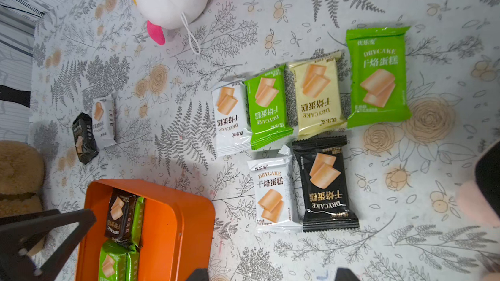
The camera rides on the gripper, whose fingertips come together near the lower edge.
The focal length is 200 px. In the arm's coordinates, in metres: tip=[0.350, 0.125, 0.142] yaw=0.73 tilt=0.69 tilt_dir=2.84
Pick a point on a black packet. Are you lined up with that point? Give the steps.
Black packet: pixel (328, 214)
Going straight down, the gripper lands at: (317, 232)
Error right in the picture ≈ 0.012 m
Error up in the picture ≈ 0.018 m
Picture right, in the arm's axes = (cos(yaw), sin(yaw)) = (cos(0.73), sin(0.73)) = (0.745, 0.667)
Picture up, in the arm's axes = (-sin(yaw), cos(yaw)) = (-0.667, 0.745)
Move = error right × picture right + error up × picture up = 0.012 × (0.745, 0.667) + 0.018 × (-0.667, 0.745) = (-0.003, 0.021) m
Goal = tip + move = (0.350, 0.125) + (-0.003, 0.021) = (0.347, 0.146) m
Length of the move = √((-0.003)² + 0.021²) = 0.021 m
Lined up (within 0.02 m)? 0.021 ≥ 0.02, so no
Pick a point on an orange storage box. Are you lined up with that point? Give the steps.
Orange storage box: pixel (178, 213)
Going straight down, the gripper lands at: (317, 232)
Error right in the picture ≈ -0.142 m
Error up in the picture ≈ 0.016 m
Picture right, in the arm's axes = (cos(yaw), sin(yaw)) = (cos(0.73), sin(0.73)) = (0.745, 0.667)
Picture up, in the arm's axes = (-sin(yaw), cos(yaw)) = (-0.667, 0.745)
Move = error right × picture right + error up × picture up = -0.142 × (0.745, 0.667) + 0.016 × (-0.667, 0.745) = (-0.116, -0.083) m
Goal = tip + move = (0.350, 0.125) + (-0.116, -0.083) = (0.234, 0.042) m
Length of the move = √((-0.116)² + (-0.083)²) = 0.143 m
Lined up (within 0.02 m)? 0.143 ≥ 0.02, so no
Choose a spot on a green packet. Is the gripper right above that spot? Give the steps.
Green packet: pixel (376, 46)
Going straight down, the gripper lands at: (317, 232)
Error right in the picture ≈ 0.058 m
Error up in the picture ≈ 0.161 m
Picture right, in the arm's axes = (cos(yaw), sin(yaw)) = (cos(0.73), sin(0.73)) = (0.745, 0.667)
Picture up, in the arm's axes = (-sin(yaw), cos(yaw)) = (-0.667, 0.745)
Move = error right × picture right + error up × picture up = 0.058 × (0.745, 0.667) + 0.161 × (-0.667, 0.745) = (-0.064, 0.159) m
Goal = tip + move = (0.350, 0.125) + (-0.064, 0.159) = (0.286, 0.284) m
Length of the move = √((-0.064)² + 0.159²) = 0.171 m
Lined up (within 0.02 m)? 0.171 ≥ 0.02, so no
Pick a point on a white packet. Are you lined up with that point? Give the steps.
White packet: pixel (229, 95)
Going straight down, the gripper lands at: (317, 232)
Error right in the picture ≈ -0.102 m
Error up in the picture ≈ 0.146 m
Picture right, in the arm's axes = (cos(yaw), sin(yaw)) = (cos(0.73), sin(0.73)) = (0.745, 0.667)
Picture up, in the arm's axes = (-sin(yaw), cos(yaw)) = (-0.667, 0.745)
Move = error right × picture right + error up × picture up = -0.102 × (0.745, 0.667) + 0.146 × (-0.667, 0.745) = (-0.173, 0.041) m
Goal = tip + move = (0.350, 0.125) + (-0.173, 0.041) = (0.177, 0.166) m
Length of the move = √((-0.173)² + 0.041²) = 0.178 m
Lined up (within 0.02 m)? 0.178 ≥ 0.02, so no
